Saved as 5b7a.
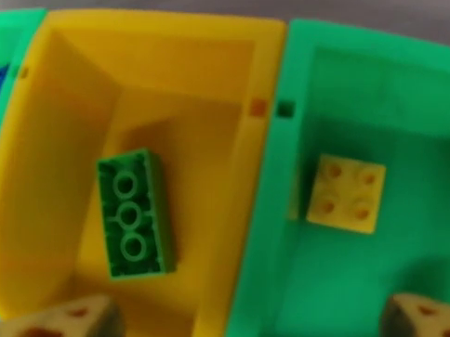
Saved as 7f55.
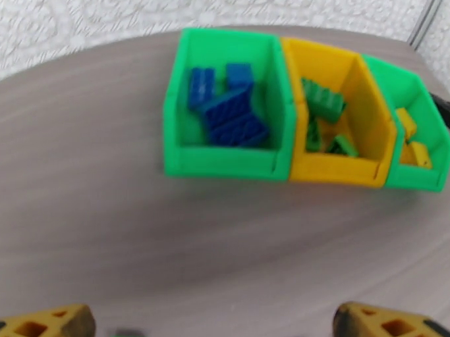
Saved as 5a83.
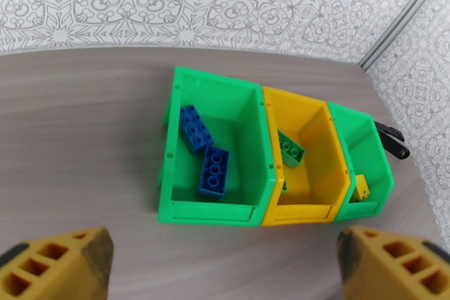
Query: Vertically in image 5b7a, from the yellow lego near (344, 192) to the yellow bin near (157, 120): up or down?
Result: Up.
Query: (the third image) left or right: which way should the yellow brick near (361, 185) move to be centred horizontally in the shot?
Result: Left.
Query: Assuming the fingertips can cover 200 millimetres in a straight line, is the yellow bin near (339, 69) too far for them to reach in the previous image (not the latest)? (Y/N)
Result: Y.
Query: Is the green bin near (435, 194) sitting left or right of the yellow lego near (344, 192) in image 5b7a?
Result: Right.
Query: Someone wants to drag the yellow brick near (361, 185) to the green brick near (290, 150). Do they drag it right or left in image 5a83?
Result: Left.
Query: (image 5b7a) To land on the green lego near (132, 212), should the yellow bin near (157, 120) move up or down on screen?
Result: Down.
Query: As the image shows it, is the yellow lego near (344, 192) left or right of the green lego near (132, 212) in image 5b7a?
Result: Right.
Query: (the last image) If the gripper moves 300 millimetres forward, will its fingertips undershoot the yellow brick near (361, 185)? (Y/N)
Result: N.
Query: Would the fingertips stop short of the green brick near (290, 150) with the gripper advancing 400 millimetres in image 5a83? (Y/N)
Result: N.
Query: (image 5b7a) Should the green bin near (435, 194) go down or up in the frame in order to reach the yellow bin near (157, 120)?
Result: Up.
